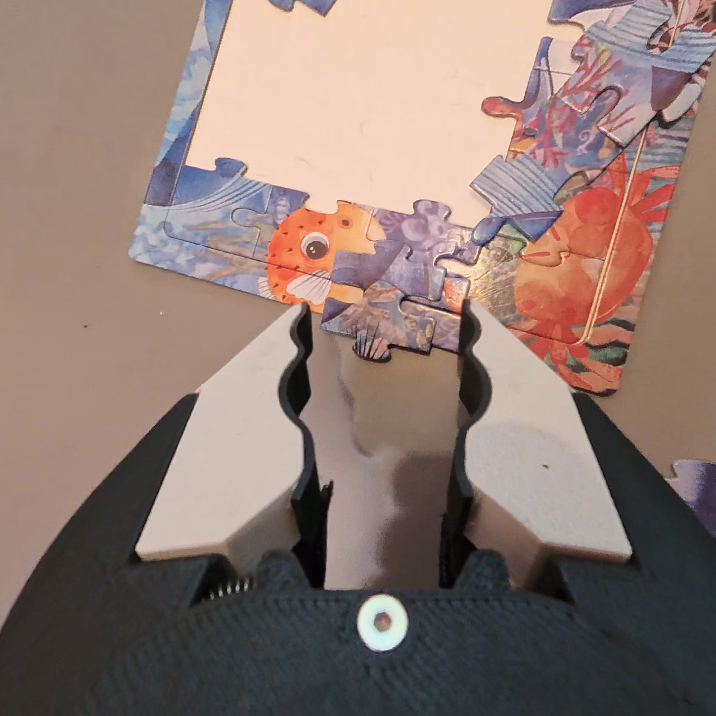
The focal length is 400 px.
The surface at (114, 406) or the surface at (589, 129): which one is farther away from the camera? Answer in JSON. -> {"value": "surface at (114, 406)"}
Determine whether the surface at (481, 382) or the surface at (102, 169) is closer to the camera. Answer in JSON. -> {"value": "surface at (481, 382)"}
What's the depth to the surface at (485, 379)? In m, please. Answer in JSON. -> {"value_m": 0.094}
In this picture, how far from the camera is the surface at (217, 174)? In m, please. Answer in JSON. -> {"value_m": 0.184}
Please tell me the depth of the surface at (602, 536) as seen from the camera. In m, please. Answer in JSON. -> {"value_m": 0.061}
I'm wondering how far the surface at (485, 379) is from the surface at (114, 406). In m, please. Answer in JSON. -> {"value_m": 0.173}
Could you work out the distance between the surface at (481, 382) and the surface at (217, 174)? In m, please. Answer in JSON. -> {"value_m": 0.157}
